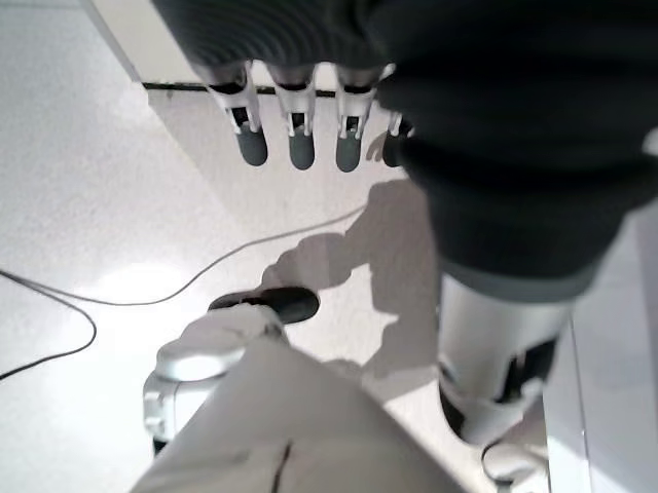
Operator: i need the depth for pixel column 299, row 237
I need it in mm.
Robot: Around 569 mm
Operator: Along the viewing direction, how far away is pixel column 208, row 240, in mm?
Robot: Around 538 mm
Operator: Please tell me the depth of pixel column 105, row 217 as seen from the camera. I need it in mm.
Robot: Around 511 mm
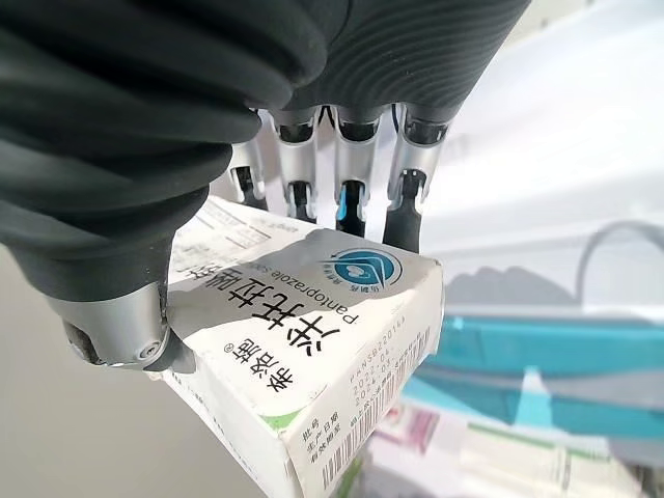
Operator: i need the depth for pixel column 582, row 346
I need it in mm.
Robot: Around 233 mm
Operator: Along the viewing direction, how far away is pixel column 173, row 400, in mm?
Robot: Around 614 mm
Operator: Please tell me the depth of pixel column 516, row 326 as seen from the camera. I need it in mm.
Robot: Around 262 mm
